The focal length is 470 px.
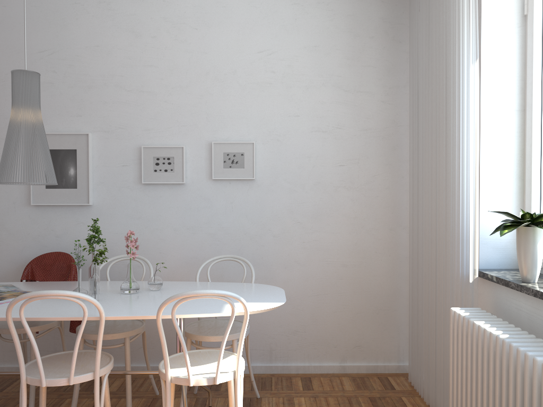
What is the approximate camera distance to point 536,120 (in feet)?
7.51

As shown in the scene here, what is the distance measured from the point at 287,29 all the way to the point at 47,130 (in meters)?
1.91

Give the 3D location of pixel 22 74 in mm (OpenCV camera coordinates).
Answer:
(-1275, -699, 2403)

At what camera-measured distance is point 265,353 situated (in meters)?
3.50

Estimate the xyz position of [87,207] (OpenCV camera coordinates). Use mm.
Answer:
(-1358, -31, 3466)

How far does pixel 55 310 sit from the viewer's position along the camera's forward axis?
2.19 metres

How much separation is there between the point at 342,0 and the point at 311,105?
0.80 meters

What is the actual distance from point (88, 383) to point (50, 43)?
97.0 inches

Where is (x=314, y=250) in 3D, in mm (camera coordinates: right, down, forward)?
(317, 291, 3488)

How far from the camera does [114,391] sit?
3160 millimetres

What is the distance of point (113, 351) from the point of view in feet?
11.5

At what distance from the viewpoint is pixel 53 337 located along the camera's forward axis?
349 cm

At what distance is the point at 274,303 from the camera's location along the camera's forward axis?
7.63ft

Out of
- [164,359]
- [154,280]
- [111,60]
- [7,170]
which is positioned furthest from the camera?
[111,60]

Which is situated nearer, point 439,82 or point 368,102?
point 439,82

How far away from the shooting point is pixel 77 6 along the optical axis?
3432mm

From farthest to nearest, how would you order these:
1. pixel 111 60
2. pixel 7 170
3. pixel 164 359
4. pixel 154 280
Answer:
pixel 111 60
pixel 154 280
pixel 7 170
pixel 164 359

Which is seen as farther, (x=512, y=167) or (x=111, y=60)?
(x=111, y=60)

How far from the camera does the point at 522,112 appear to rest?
7.80 feet

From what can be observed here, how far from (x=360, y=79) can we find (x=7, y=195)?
2.73m

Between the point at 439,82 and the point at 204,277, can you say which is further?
the point at 204,277

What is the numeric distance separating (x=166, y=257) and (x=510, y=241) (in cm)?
227

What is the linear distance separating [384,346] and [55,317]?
7.75 feet
